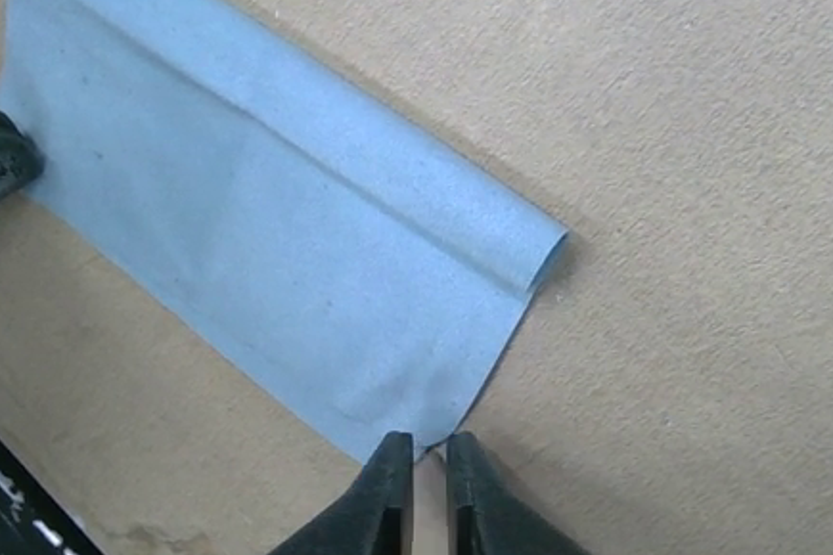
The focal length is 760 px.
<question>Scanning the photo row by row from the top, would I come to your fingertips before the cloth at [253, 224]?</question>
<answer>No.</answer>
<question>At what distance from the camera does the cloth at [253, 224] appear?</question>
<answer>The distance between the lens and the cloth at [253, 224] is 162 millimetres.</answer>
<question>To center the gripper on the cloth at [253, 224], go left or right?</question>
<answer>To line up with the cloth at [253, 224], the gripper must shift left.</answer>
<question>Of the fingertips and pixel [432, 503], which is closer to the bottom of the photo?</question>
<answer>Pixel [432, 503] is closer to the bottom edge than the fingertips.</answer>
